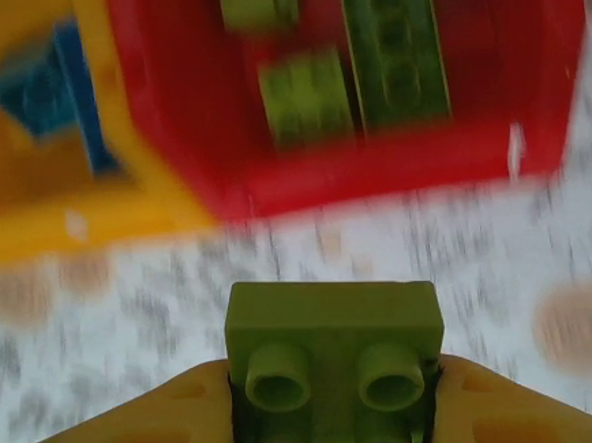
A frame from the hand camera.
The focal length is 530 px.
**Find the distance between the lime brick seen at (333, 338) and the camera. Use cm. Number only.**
8.1

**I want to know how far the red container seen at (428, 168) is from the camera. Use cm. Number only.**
16.8

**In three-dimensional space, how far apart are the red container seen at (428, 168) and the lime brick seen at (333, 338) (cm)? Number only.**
10.1

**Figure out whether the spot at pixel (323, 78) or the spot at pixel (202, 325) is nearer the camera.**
spot at pixel (323, 78)

